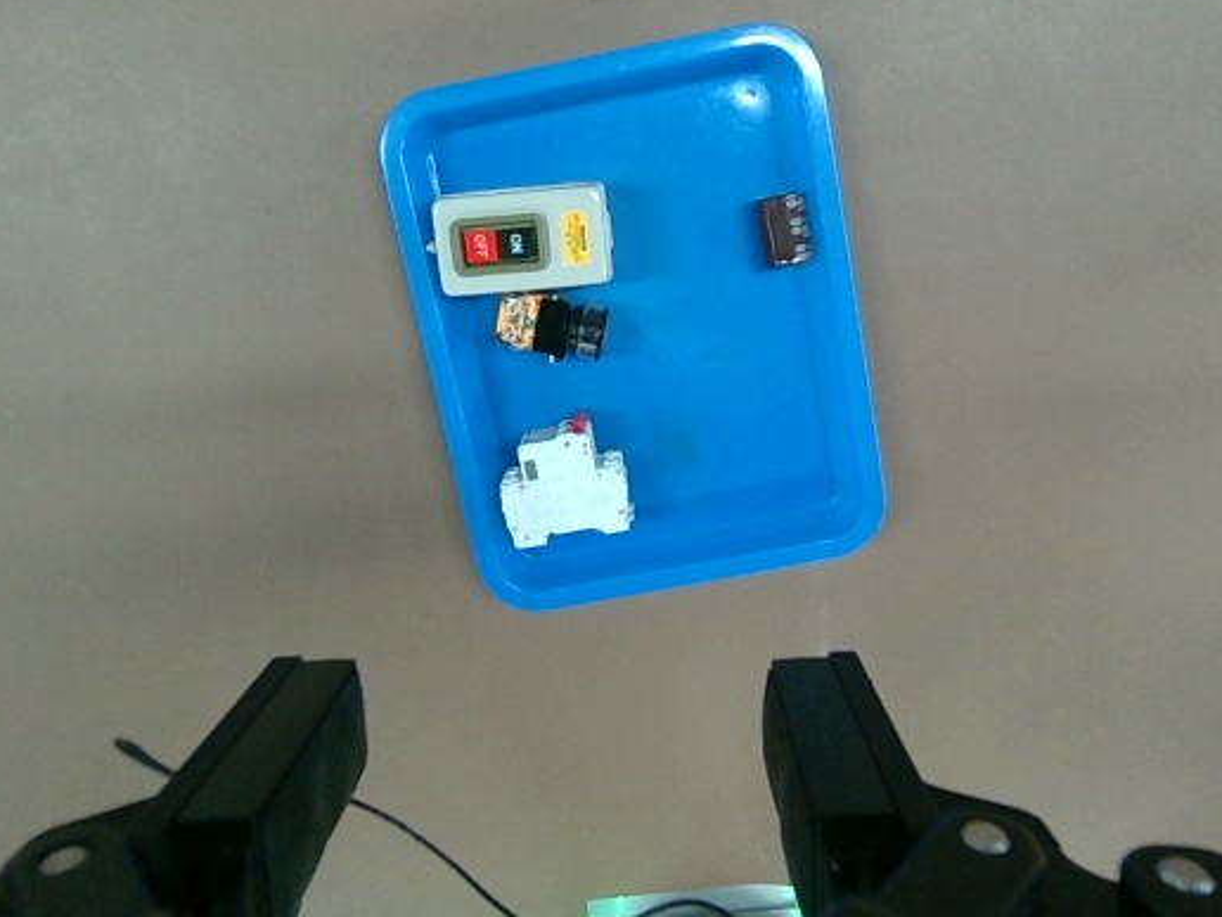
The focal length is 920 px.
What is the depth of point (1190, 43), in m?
0.552
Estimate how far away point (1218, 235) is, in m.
0.575
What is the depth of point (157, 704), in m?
0.642
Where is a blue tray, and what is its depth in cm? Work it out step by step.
Location: (728, 382)
Opposite edges: (589, 59), (694, 582)
Span in pixels = sqrt((694 - 589)^2 + (582 - 59)^2) = 533 px
Actual span: about 32.8 cm
Distance = focal length * actual span / span in pixels = 920 * 32.8 / 533 = 56.6 cm
